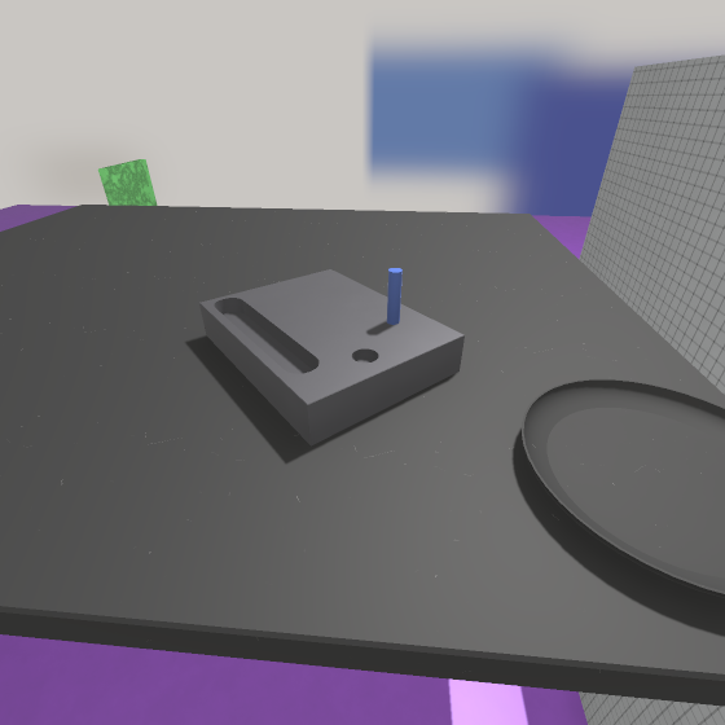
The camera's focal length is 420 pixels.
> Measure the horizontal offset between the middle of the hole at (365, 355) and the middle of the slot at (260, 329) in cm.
10.8 centimeters.
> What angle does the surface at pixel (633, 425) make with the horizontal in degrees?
0°.
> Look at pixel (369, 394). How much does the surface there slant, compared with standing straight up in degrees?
0°.
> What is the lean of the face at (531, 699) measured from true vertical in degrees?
90°.
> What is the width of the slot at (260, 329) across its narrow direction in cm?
3.1 centimeters.
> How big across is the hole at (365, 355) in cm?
2.3 centimeters.
